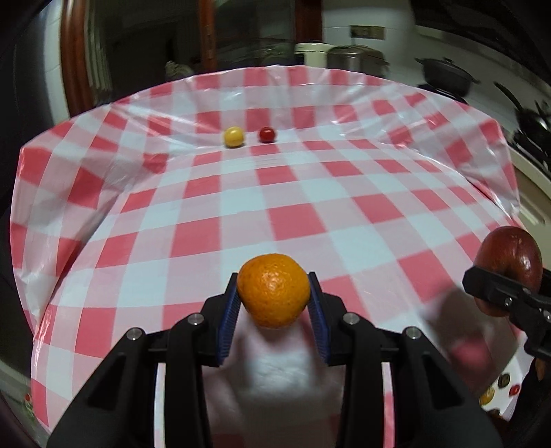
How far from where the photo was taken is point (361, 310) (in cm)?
15.5

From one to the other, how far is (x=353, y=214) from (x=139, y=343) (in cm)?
24.7

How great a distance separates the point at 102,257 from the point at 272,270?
247mm

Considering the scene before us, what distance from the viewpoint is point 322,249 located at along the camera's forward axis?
0.207 metres

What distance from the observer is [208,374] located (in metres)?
0.121

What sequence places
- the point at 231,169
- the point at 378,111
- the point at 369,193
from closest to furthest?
1. the point at 369,193
2. the point at 231,169
3. the point at 378,111

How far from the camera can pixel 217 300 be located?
9.2cm

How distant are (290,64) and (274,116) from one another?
41.39 inches

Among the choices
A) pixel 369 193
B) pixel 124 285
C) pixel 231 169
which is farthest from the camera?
pixel 231 169

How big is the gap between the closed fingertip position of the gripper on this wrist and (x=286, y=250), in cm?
8.0

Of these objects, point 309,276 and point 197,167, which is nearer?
point 309,276

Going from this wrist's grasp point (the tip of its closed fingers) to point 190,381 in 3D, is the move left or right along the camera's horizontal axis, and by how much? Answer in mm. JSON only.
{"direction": "left", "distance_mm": 24}

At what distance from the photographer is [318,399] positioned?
0.105 m

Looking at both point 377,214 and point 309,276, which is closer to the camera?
point 309,276

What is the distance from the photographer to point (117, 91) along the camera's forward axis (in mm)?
2001

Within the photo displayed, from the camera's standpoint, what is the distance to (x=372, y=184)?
0.979 ft

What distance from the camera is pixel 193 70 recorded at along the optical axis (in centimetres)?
158.5

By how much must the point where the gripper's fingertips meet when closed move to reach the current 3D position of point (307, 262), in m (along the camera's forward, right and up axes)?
(0.065, 0.032, 0.000)

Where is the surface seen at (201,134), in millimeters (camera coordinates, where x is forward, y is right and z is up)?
(423, -162, 206)

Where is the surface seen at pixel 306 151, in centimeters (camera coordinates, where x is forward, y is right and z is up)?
(39.6, 6.4, 14.8)

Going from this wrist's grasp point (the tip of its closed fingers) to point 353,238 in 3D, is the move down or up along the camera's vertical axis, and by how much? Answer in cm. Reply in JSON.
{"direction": "up", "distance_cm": 2.2}

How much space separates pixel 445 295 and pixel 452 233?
0.366 feet

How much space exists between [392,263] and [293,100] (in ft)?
1.410

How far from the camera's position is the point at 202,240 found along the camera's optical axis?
0.223m

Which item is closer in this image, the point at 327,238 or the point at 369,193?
the point at 327,238

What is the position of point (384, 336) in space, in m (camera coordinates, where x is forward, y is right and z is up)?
(0.069, 0.045, -0.045)

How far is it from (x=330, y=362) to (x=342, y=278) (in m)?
0.124
